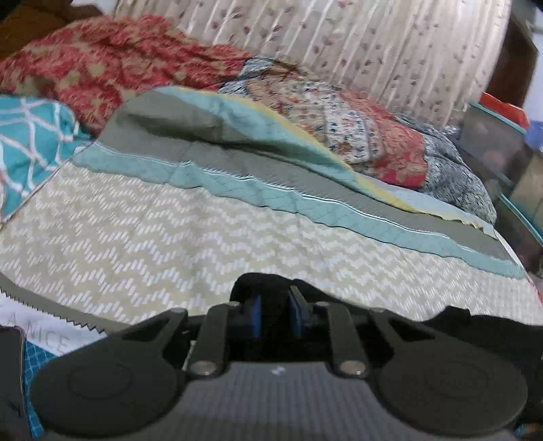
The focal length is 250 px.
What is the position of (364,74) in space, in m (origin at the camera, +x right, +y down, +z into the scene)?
(0.445, -0.805, 1.053)

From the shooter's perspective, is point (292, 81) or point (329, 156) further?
point (292, 81)

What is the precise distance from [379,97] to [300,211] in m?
1.105

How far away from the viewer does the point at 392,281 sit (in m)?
0.375

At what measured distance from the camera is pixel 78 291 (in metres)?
0.203

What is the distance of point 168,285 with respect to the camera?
0.832 ft

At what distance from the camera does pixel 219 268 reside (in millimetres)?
289

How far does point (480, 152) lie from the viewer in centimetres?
100.7

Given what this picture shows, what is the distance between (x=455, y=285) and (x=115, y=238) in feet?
1.975

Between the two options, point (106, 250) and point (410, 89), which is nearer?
point (106, 250)

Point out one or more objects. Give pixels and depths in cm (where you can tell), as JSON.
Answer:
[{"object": "red floral blanket", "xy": [112, 64], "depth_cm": 44.4}, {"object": "teal lattice pillow", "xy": [31, 142]}, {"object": "pleated flowered curtain", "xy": [339, 44], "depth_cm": 94.1}, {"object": "bed", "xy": [143, 217], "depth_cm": 31.9}]

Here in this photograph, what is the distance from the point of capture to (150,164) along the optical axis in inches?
16.96

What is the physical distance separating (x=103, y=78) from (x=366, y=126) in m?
0.718

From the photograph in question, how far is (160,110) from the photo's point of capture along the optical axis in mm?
498

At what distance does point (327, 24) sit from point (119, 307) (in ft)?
4.253

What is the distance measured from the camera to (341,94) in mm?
790

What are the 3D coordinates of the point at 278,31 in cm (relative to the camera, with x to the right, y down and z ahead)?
(0.0, -91.7, 88.3)

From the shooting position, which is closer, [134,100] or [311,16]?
[134,100]
